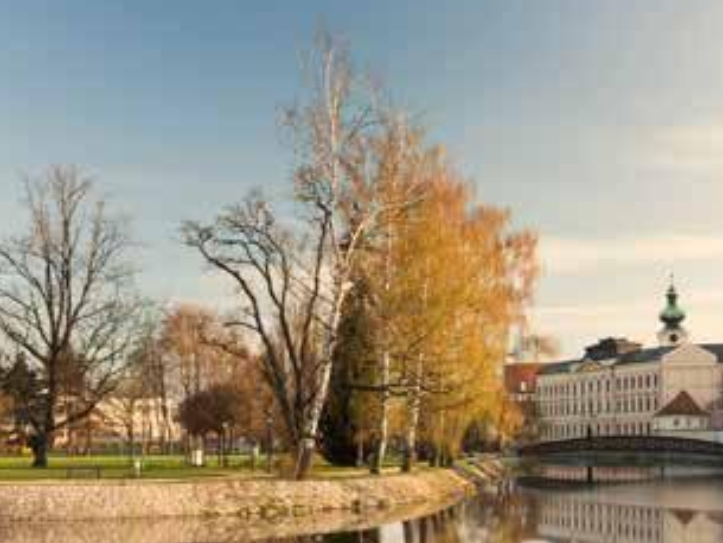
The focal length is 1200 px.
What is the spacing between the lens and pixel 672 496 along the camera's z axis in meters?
50.8

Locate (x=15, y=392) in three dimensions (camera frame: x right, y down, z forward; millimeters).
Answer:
(-20616, 7256, 73854)

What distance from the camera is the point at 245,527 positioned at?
103 feet

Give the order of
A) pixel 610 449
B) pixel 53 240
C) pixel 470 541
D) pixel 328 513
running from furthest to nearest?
1. pixel 610 449
2. pixel 53 240
3. pixel 328 513
4. pixel 470 541

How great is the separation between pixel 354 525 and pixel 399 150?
1266cm

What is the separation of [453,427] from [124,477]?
11.5 m

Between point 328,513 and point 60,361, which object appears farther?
point 60,361

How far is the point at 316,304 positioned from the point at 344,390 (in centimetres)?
680

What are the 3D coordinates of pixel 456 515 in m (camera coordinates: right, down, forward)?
(2.99, 7.60, 37.29)

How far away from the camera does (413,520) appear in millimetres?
34454

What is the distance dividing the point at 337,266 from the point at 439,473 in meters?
14.4

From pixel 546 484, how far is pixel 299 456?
29185mm

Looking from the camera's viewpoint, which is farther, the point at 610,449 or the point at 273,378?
the point at 610,449

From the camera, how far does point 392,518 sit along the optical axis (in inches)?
1369

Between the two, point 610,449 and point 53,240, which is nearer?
point 53,240

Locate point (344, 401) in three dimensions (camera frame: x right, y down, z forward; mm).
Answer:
(-571, 4957, 45822)

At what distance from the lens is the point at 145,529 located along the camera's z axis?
30.9 meters

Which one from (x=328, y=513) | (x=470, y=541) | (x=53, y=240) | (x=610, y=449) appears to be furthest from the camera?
(x=610, y=449)

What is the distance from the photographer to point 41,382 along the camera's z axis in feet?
218

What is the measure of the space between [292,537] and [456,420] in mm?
13831

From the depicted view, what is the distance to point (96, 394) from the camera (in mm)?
53095

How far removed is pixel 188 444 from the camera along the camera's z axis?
242ft

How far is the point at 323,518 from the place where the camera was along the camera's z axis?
1342 inches
